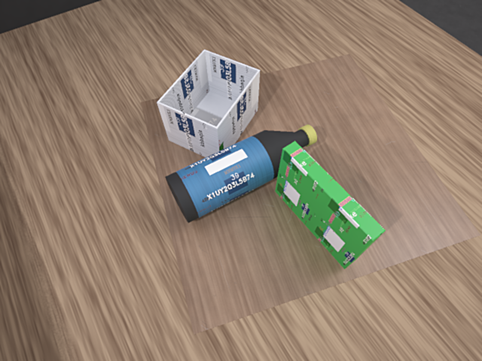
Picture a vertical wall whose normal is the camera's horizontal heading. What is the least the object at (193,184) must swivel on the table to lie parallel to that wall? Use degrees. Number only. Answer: 30
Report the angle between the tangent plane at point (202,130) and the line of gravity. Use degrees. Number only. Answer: 0
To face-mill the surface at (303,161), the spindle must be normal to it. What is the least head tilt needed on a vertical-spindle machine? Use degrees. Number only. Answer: 1
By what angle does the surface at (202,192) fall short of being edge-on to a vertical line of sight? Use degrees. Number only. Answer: 50
